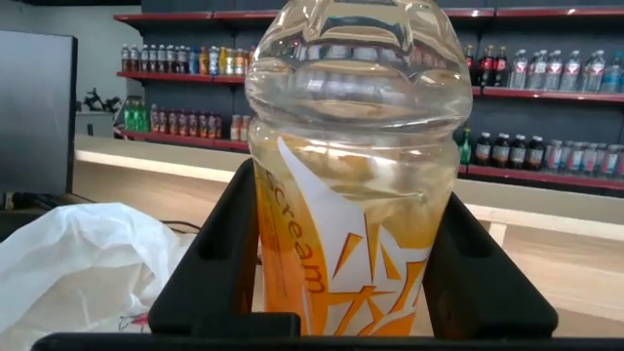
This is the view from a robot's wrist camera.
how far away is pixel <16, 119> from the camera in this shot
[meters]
0.575
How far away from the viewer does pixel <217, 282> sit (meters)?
0.070
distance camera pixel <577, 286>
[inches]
18.7
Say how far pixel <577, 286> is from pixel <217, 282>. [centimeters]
60.1
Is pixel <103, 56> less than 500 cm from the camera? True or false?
True.
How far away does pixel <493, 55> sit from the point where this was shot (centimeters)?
157.3
